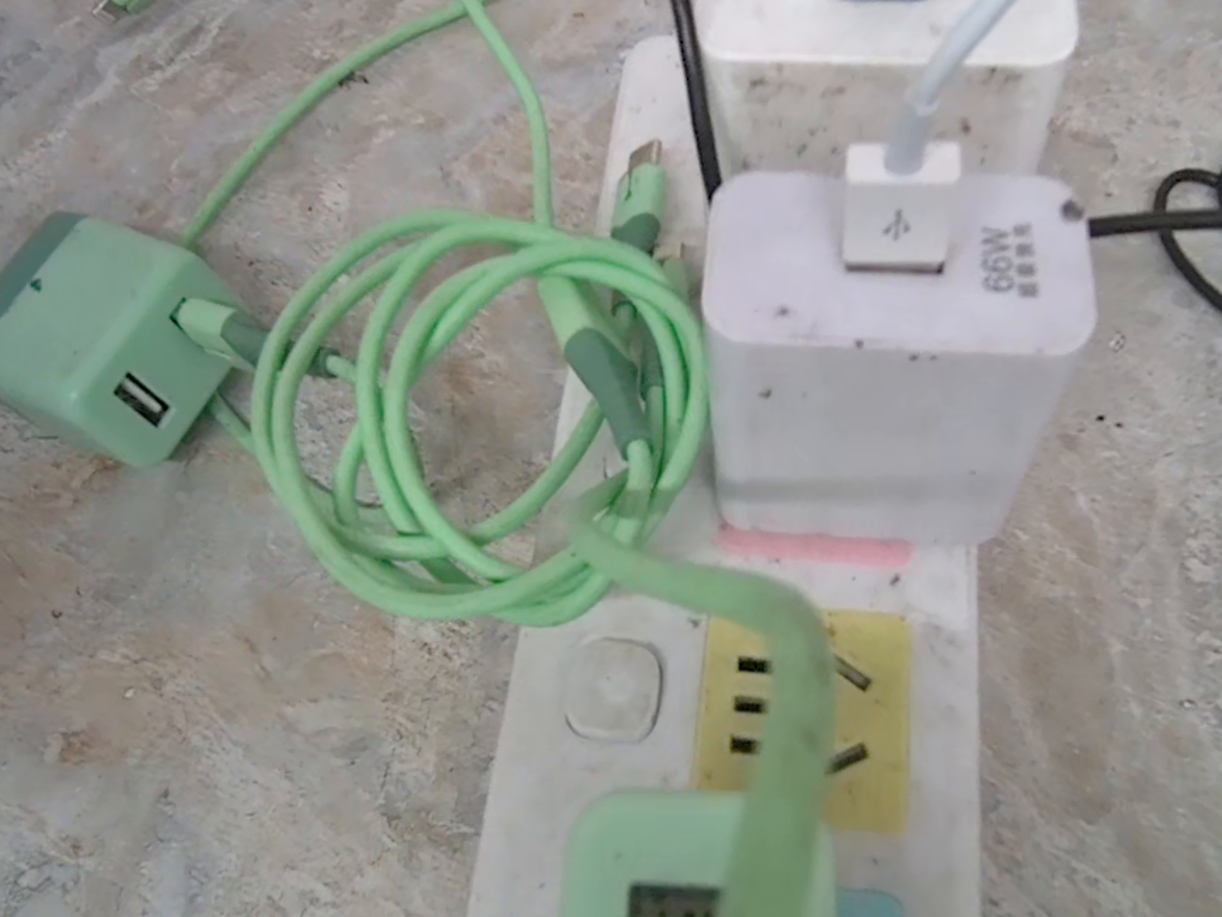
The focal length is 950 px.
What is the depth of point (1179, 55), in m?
0.243
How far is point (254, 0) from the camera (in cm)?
26.3
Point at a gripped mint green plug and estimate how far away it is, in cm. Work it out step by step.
Pixel: (66, 337)
Opposite edges: (6, 265), (208, 404)
Apparent span = sqrt((208 - 6)^2 + (404 - 265)^2) = 245 px
Real span: about 4.9 cm
Depth = focal length * real span / apparent span = 950 * 4.9 / 245 = 19.0 cm
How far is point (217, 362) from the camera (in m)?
0.202
